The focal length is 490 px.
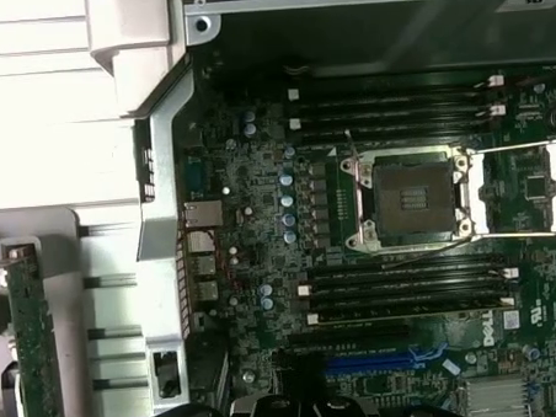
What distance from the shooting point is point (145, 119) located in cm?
21.9

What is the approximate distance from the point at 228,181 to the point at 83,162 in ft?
0.378

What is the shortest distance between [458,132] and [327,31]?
0.491ft

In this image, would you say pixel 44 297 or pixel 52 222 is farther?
pixel 52 222

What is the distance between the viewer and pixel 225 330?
1.153ft

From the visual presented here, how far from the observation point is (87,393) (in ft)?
1.190

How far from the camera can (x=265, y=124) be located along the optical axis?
353 millimetres

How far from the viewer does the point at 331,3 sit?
20.8 cm

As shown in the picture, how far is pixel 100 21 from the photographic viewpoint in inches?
8.04

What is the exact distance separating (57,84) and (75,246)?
125mm

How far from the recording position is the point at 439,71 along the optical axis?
13.97 inches

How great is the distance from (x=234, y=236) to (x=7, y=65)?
0.716 feet

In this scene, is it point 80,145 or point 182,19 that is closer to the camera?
point 182,19

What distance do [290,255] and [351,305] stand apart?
0.057 meters

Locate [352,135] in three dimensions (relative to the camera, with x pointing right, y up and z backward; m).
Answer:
(0.054, 0.052, -0.354)

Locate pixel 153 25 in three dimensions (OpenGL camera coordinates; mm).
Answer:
(-52, 76, -202)

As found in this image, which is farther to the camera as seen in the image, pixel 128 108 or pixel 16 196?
pixel 16 196

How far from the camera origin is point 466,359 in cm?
35.5

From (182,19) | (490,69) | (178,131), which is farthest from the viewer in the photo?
(490,69)

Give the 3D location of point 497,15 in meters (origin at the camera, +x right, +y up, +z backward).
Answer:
(0.117, 0.103, -0.263)

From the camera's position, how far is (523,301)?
1.177 feet

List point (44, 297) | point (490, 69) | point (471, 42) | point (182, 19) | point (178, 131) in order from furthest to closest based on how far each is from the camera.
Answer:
point (490, 69)
point (44, 297)
point (471, 42)
point (178, 131)
point (182, 19)

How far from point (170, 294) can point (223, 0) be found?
12.5 centimetres
